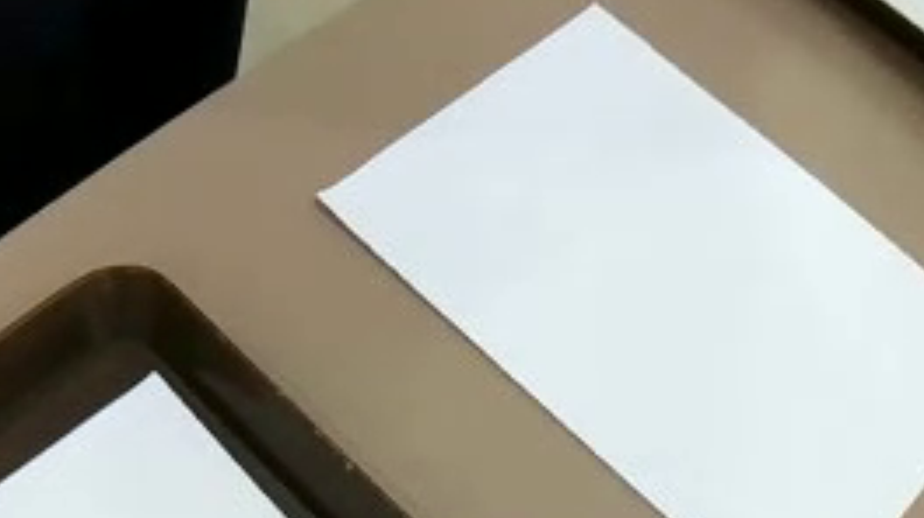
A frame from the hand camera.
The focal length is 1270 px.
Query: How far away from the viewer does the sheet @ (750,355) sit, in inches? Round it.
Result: 23 in.
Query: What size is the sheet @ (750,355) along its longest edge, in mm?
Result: 295 mm.
